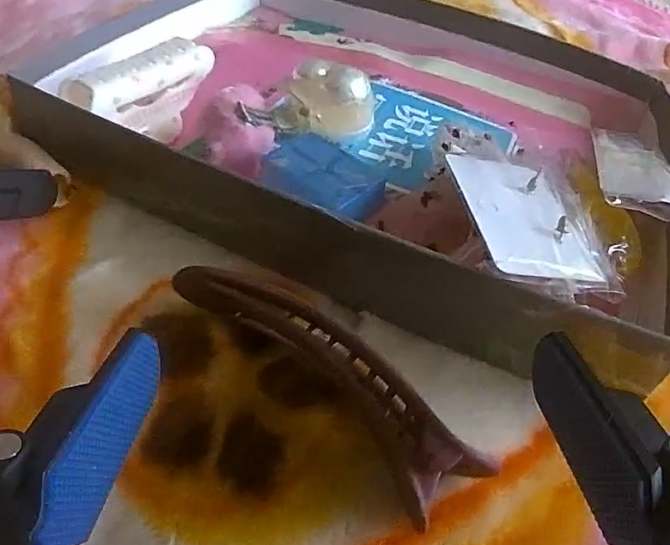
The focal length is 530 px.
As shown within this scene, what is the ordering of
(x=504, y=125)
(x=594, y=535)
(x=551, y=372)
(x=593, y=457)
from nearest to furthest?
(x=593, y=457) < (x=551, y=372) < (x=594, y=535) < (x=504, y=125)

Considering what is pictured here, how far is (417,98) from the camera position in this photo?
281 millimetres

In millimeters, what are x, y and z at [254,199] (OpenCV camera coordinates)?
(-26, -23, 169)

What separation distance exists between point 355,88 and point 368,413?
146mm

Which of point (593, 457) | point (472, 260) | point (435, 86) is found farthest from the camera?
point (435, 86)

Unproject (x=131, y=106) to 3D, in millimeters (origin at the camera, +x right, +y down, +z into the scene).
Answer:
(-91, -71, 213)

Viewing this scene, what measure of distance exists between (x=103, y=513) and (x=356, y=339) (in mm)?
88

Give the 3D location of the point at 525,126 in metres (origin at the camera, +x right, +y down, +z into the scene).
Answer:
(0.108, -0.080, 0.277)

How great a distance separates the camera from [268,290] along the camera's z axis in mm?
146

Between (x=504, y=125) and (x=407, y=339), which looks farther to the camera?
(x=504, y=125)

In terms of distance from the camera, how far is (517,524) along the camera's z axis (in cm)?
13.3

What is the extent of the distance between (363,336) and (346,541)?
69 mm

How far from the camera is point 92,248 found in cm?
18.9

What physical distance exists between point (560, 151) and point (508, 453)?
0.592 feet

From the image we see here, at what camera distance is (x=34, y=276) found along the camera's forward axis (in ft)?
0.582

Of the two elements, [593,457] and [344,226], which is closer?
[593,457]

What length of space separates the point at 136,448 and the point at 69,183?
0.123m

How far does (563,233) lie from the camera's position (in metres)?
0.157

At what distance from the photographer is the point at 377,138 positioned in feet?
0.823

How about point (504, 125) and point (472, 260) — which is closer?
point (472, 260)

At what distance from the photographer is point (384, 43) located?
335mm

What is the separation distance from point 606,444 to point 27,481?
93 millimetres

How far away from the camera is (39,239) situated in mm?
190
